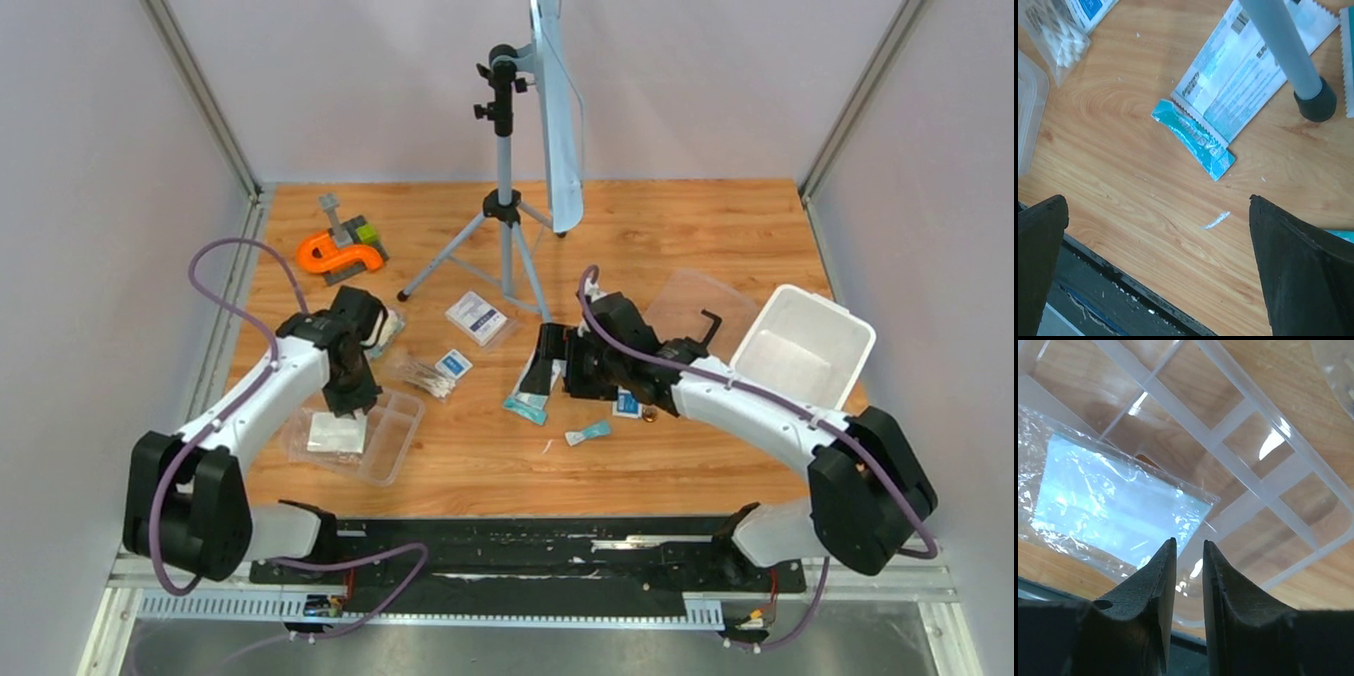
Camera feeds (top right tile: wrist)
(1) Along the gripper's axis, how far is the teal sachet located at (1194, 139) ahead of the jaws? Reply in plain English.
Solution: The axial distance from the jaws to the teal sachet located at (1194, 139) is 8.0 cm.
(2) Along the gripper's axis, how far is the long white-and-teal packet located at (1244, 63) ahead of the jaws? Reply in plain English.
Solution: The axial distance from the jaws to the long white-and-teal packet located at (1244, 63) is 9.6 cm.
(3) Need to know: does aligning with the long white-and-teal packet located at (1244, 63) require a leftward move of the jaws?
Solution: No
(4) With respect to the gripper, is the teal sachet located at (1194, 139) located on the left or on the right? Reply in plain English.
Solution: The lateral correction needed for the teal sachet located at (1194, 139) is to the right.
